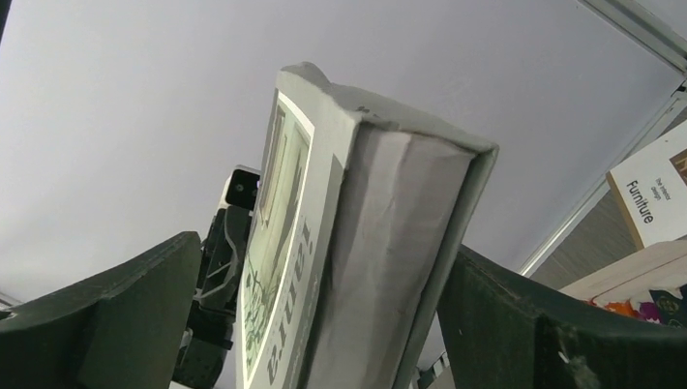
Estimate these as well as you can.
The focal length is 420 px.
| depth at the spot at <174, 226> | 755 mm. |
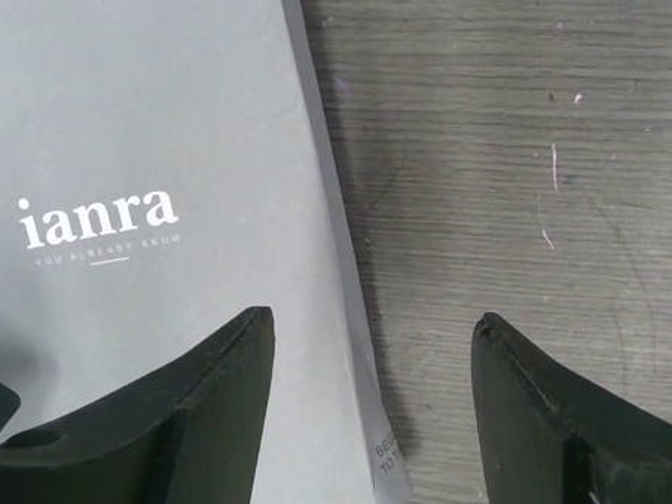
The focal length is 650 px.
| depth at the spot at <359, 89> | 236 mm. |
